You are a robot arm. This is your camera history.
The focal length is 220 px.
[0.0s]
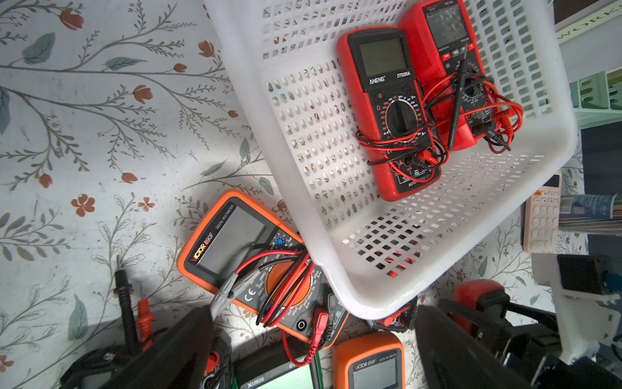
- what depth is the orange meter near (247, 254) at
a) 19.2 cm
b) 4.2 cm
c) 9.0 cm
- a) 19.2 cm
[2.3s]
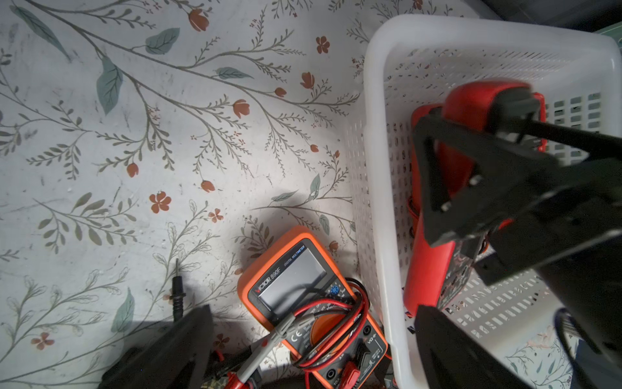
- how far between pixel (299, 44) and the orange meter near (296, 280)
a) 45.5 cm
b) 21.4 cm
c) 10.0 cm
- b) 21.4 cm
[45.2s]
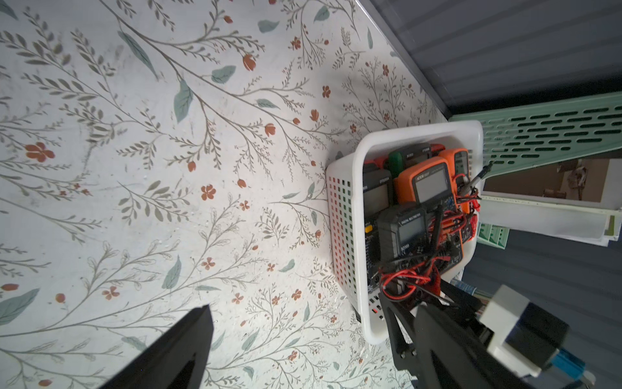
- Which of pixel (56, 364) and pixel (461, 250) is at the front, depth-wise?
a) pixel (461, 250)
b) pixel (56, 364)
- b) pixel (56, 364)
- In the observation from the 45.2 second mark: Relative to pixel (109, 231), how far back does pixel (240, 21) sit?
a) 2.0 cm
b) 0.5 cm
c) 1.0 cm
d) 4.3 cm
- d) 4.3 cm
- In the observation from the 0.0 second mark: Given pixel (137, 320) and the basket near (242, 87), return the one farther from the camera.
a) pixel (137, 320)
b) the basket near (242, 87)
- a) pixel (137, 320)
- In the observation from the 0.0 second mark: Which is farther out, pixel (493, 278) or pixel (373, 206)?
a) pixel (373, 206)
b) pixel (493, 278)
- b) pixel (493, 278)
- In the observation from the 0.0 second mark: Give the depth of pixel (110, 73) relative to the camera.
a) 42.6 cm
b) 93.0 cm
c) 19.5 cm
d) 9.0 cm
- c) 19.5 cm
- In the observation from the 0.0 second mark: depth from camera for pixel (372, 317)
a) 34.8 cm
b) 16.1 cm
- b) 16.1 cm
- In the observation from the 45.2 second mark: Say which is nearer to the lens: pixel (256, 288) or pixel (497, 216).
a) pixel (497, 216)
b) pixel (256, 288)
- b) pixel (256, 288)
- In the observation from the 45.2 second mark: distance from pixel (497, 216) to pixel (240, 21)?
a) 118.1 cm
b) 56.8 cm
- b) 56.8 cm
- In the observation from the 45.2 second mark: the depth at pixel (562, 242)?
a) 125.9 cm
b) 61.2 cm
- b) 61.2 cm
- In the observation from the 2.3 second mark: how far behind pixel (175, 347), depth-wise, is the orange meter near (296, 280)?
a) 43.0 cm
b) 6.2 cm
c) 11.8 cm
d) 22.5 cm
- c) 11.8 cm
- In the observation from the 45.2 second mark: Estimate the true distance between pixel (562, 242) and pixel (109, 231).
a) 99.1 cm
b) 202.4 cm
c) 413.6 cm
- a) 99.1 cm
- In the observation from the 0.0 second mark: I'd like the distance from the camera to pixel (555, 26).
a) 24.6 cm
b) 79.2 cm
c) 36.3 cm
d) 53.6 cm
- a) 24.6 cm
